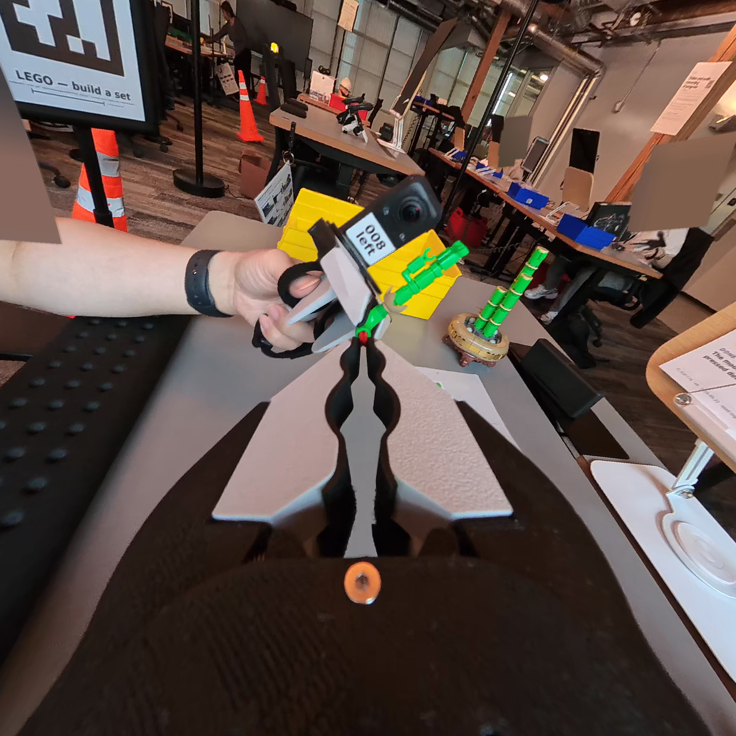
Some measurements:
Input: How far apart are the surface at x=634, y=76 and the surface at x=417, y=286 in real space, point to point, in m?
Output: approximately 7.678 m
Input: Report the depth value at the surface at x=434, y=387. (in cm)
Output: approximately 10.2 cm
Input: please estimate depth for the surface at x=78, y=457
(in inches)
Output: approximately 8.5 in
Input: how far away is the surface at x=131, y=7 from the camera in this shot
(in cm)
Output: approximately 53.9 cm
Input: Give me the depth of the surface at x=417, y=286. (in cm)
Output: approximately 15.2 cm
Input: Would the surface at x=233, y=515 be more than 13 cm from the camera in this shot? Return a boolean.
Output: false
